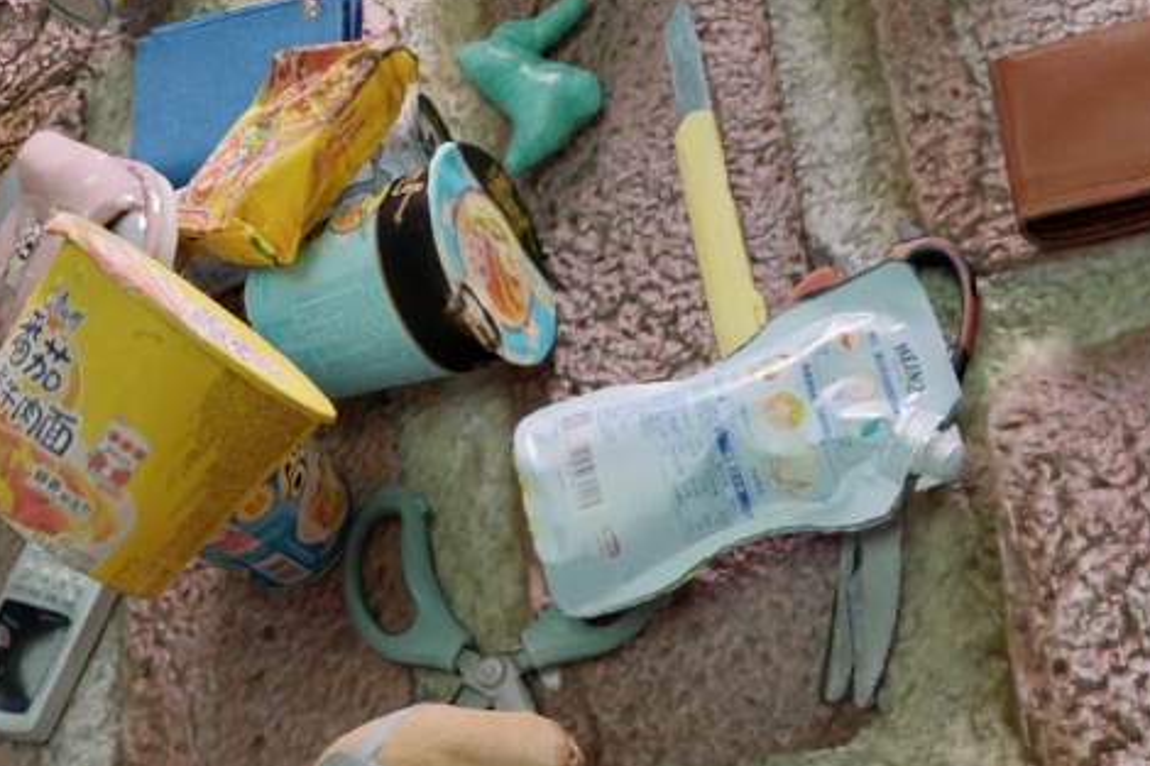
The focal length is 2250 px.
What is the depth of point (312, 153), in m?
1.048
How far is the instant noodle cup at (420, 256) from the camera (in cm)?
106.1
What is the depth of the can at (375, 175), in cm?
113.9
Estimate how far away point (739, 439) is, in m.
0.935
